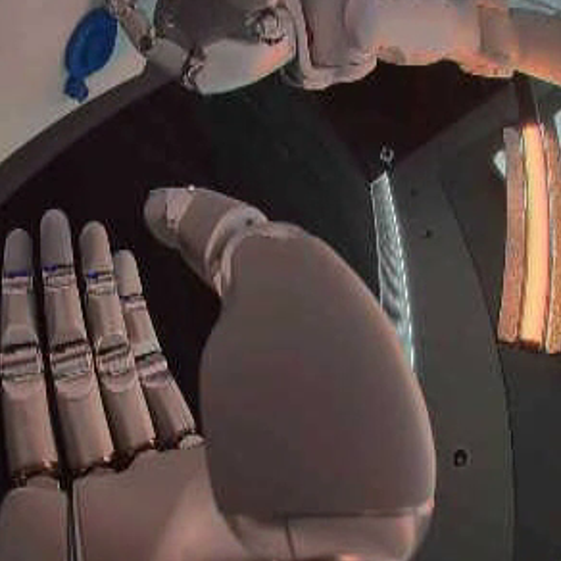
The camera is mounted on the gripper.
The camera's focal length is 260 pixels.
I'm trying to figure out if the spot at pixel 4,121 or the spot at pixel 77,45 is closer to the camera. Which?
the spot at pixel 4,121
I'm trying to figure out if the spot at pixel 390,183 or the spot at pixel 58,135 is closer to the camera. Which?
the spot at pixel 58,135
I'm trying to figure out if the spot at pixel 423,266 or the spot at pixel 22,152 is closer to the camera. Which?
the spot at pixel 22,152
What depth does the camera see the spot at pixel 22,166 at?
7.0 inches
